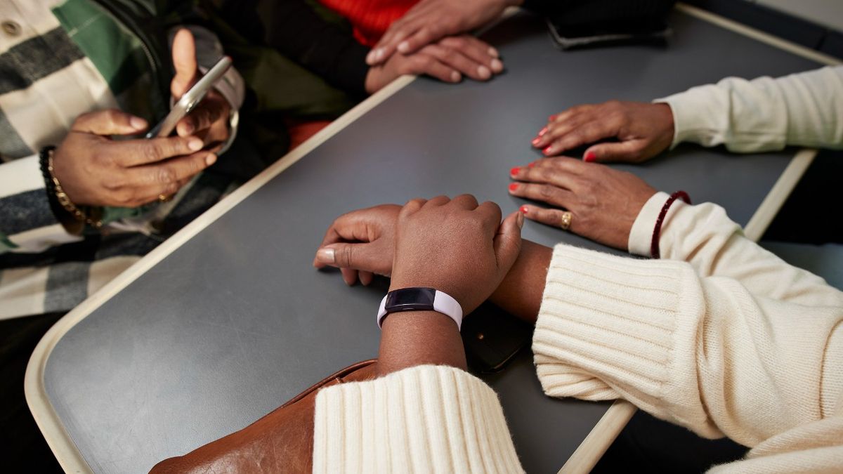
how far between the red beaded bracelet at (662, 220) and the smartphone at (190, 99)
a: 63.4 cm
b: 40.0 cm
b
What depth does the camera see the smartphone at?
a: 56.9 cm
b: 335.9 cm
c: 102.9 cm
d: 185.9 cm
a
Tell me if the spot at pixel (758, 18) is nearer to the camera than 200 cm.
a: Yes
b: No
a
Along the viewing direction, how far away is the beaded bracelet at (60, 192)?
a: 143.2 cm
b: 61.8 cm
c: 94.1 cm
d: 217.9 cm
b
